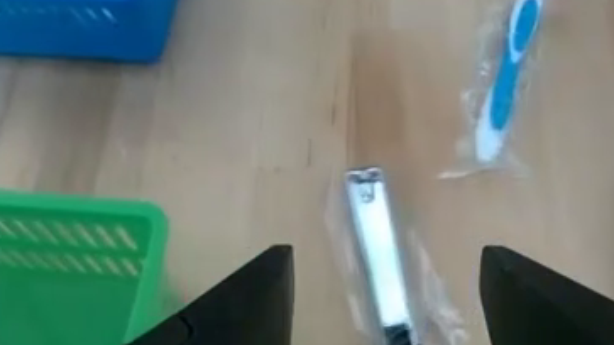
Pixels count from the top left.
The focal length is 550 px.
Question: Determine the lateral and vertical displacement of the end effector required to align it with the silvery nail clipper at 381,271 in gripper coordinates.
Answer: Right 0.005 m and down 0.048 m

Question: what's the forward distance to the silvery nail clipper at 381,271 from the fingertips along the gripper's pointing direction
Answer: Approx. 0.086 m

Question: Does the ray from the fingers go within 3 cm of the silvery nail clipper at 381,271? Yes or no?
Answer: No

